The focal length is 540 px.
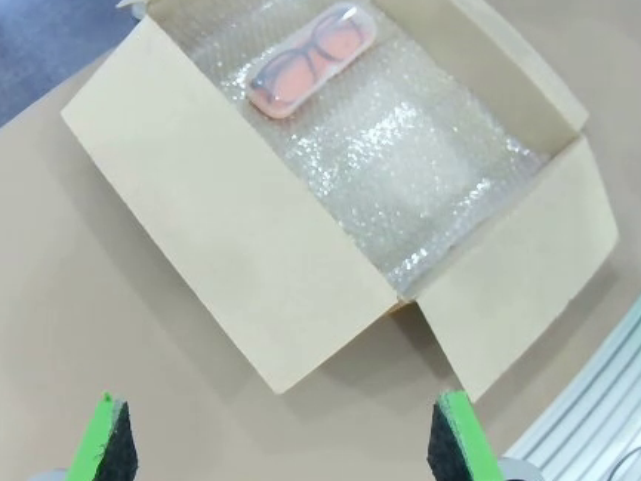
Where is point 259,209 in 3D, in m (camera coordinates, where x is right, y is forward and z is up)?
(-0.048, 0.429, 0.025)

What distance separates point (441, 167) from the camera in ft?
1.79

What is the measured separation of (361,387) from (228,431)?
129 mm

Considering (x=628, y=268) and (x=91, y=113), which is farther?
(x=628, y=268)

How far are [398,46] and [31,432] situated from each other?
0.56m

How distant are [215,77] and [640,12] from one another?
0.66m

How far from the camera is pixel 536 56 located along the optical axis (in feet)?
1.76

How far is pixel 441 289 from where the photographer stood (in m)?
0.41

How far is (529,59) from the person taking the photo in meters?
0.52

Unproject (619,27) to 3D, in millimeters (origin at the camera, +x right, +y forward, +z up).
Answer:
(448, 665, 313)

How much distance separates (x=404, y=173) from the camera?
540 millimetres

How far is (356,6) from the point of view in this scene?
1.819 ft

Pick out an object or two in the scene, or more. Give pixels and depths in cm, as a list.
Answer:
- pink case (302, 61): 53.2 cm

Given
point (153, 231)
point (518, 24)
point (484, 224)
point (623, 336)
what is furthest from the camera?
point (623, 336)

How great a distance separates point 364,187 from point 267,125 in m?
0.12

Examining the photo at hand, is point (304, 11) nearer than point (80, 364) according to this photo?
No

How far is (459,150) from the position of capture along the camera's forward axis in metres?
0.56

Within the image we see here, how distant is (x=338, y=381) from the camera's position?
0.48 meters
